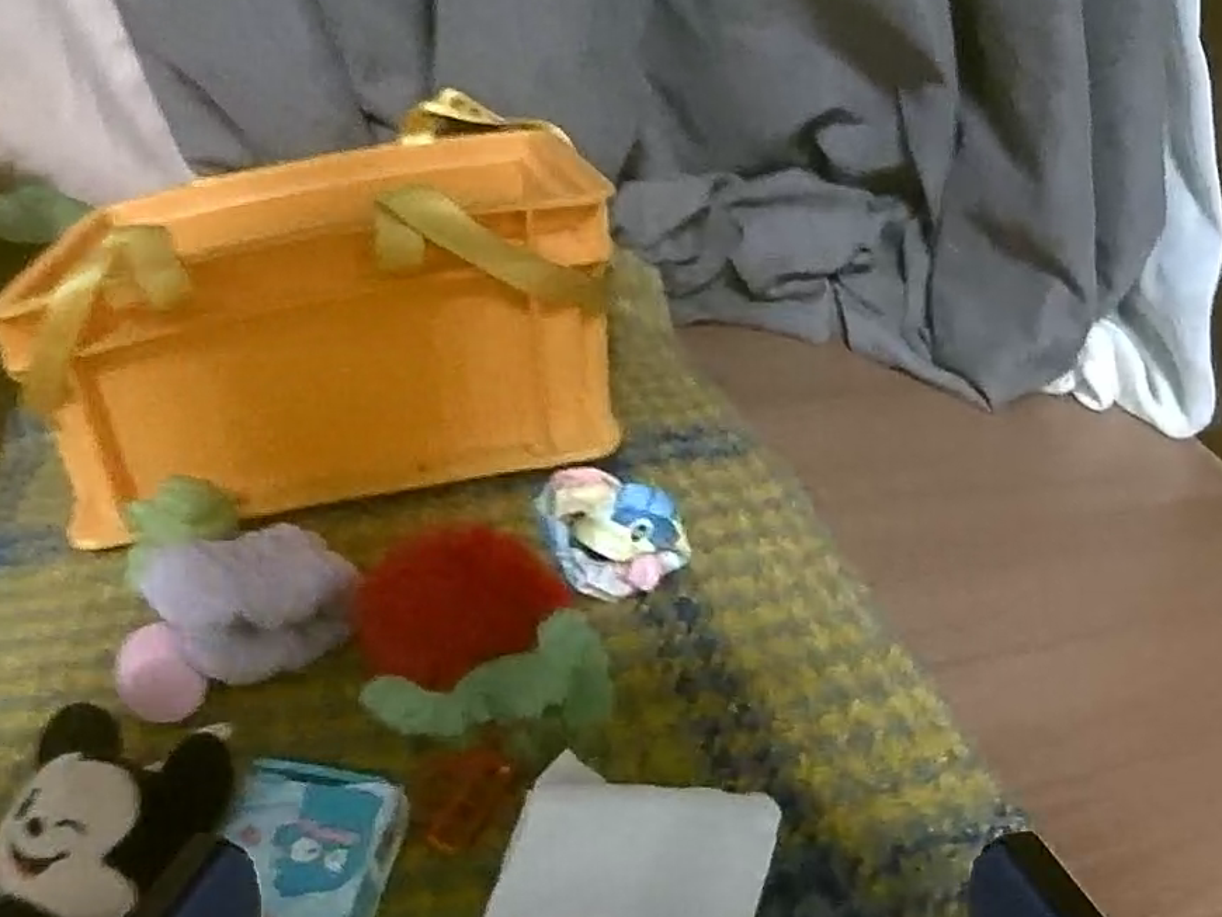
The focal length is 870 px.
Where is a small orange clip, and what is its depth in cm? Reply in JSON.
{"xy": [467, 801], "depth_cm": 27.5}
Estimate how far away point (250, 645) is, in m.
0.297
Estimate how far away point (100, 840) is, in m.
0.213
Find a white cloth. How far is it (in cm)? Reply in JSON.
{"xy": [635, 878], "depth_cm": 24.2}
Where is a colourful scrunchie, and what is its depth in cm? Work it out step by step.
Position in the image: (614, 534)
Edge pixels: (595, 468), (633, 597)
Size in the image = sqrt((633 - 595)^2 + (597 - 468)^2) = 134 px
Physical size ≈ 5.6 cm
Depth = focal length * physical size / size in the image = 870 * 5.6 / 134 = 36.4 cm
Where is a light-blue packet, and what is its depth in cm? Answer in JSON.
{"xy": [319, 871], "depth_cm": 22.9}
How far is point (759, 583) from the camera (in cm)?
36.3
